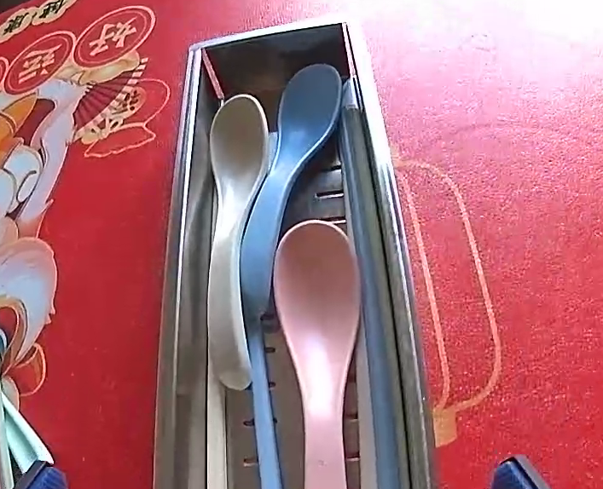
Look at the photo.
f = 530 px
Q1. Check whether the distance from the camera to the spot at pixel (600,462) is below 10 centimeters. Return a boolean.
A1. False

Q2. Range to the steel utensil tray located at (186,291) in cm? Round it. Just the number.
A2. 21

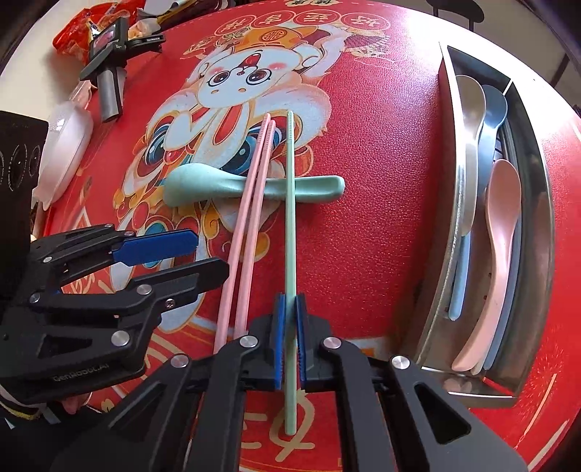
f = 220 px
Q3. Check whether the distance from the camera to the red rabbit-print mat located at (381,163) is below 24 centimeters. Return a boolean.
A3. True

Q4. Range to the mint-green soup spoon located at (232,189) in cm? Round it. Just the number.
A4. 15

